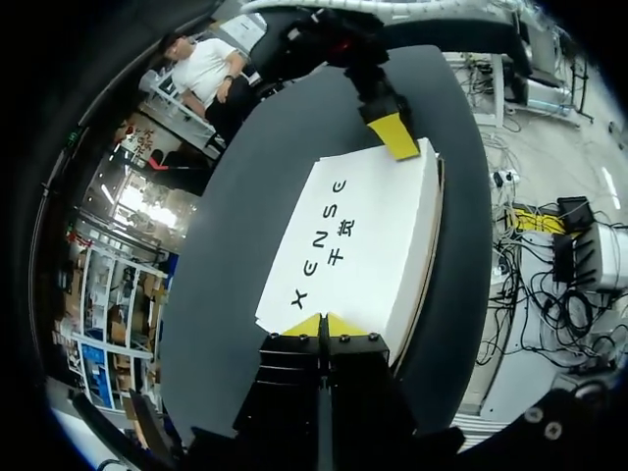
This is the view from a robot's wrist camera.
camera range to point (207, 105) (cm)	109
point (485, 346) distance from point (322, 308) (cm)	89
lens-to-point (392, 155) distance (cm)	16
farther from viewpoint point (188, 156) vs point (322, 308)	point (188, 156)
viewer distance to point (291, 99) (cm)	49
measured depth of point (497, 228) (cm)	69
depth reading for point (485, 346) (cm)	58
